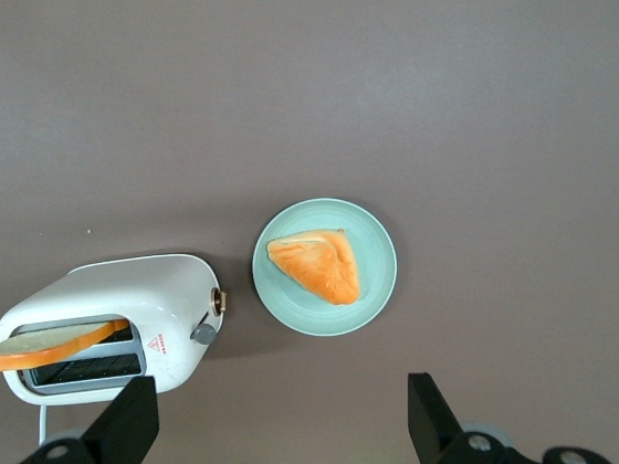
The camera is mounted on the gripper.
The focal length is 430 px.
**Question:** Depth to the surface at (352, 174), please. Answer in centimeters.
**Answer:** The camera is 58.9 cm from the surface at (352, 174).

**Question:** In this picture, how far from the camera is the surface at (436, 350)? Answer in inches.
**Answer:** 25.2 in or so.

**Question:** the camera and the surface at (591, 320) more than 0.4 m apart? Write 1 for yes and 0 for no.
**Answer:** 1

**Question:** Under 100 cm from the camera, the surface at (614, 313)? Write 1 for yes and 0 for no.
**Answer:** 1

